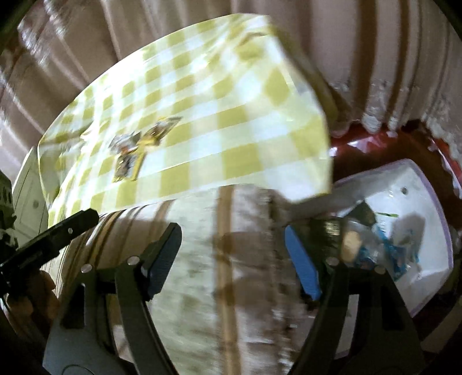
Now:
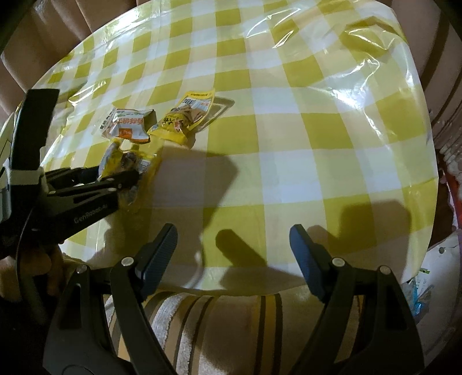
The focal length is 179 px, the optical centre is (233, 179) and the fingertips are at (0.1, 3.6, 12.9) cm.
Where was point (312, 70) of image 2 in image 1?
[228, 84]
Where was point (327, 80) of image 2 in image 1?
[236, 86]
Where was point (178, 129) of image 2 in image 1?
[151, 137]
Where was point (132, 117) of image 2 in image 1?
[127, 137]
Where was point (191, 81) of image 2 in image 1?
[161, 111]
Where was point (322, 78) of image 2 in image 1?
[233, 86]
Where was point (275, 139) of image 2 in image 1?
[200, 130]
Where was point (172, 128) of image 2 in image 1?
[148, 138]
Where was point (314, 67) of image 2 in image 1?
[229, 81]
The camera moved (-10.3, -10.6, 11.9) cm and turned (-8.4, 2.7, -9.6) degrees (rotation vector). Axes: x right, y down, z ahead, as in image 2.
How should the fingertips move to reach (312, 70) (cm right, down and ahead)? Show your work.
Same point in image 1: (228, 84)
Lens distortion: too large to triangulate
Estimated depth ≈ 20.8 cm
Right of the camera ≈ 11.6 cm
Down from the camera ≈ -16.1 cm
Offset = (right, down, depth) - fingertips = (11.6, -16.1, 20.8) - (0.1, 3.6, 12.9) = (11.5, -19.7, 7.9) cm
Between the fingers? no
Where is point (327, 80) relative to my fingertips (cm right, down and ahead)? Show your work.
Same point in image 1: (236, 86)
Lens distortion: too large to triangulate
Estimated depth ≈ 19.5 cm
Right of the camera ≈ 13.1 cm
Down from the camera ≈ -13.9 cm
Offset = (right, down, depth) - fingertips = (13.1, -13.9, 19.5) - (0.1, 3.6, 12.9) = (13.0, -17.5, 6.6) cm
Between the fingers? no
